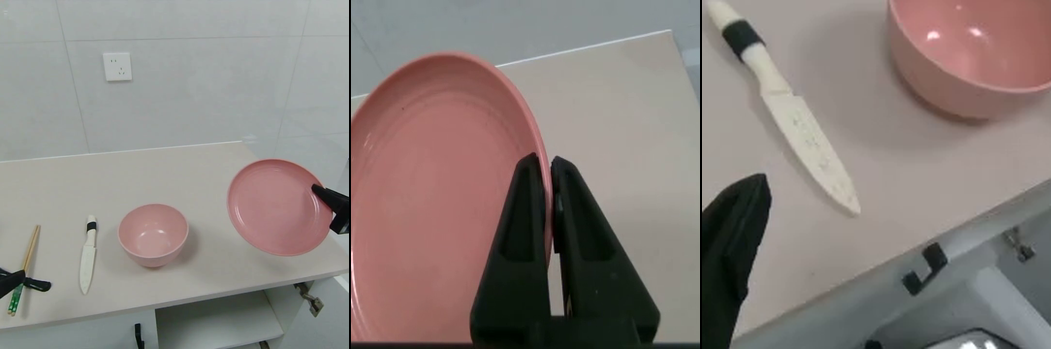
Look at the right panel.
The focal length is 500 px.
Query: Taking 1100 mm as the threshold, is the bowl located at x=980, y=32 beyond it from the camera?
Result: No
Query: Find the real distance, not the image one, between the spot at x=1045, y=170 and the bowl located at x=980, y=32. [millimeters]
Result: ~133 mm
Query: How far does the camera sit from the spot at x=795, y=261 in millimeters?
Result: ~321 mm
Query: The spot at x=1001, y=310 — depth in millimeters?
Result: ~1133 mm
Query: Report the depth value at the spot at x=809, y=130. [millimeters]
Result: ~366 mm
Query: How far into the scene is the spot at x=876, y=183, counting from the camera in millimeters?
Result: ~363 mm
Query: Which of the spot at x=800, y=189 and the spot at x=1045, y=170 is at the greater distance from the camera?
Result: The spot at x=1045, y=170
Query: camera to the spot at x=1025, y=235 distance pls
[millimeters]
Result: ~959 mm
